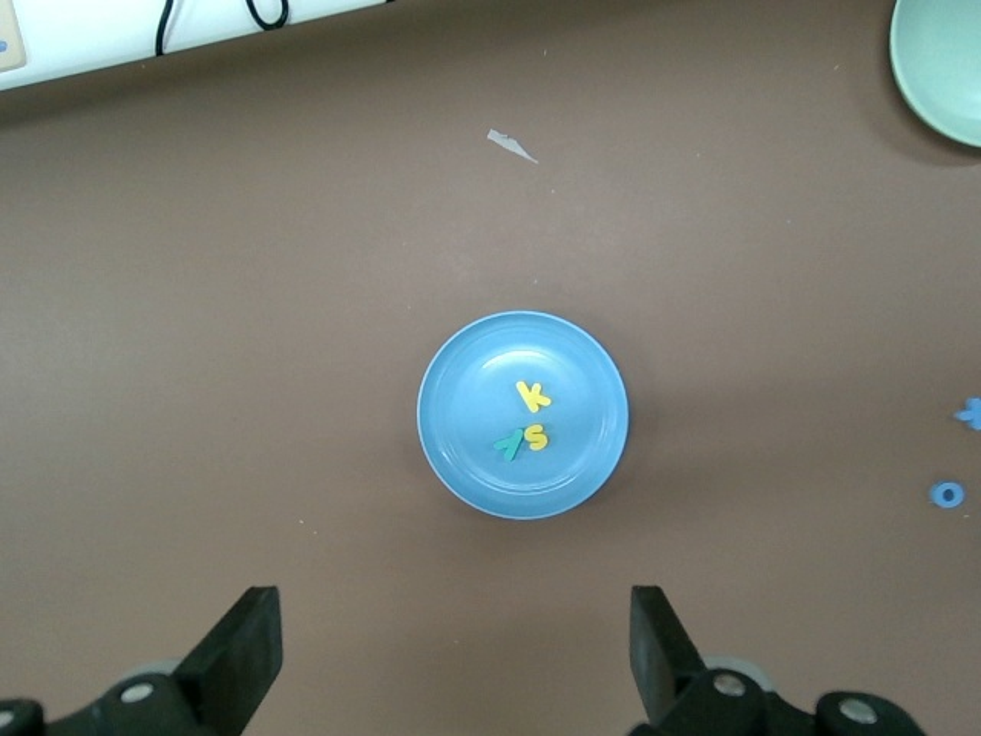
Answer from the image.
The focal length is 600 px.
how far ahead of the gripper tips is the blue plate at (462,399) along its axis
Tell me briefly.

Around 0.413 meters to go.

Find the gripper-frame vertical offset from the pointing axis to the blue plate at (462,399). Tell me briefly.

Shift 0.002 meters up to line up.

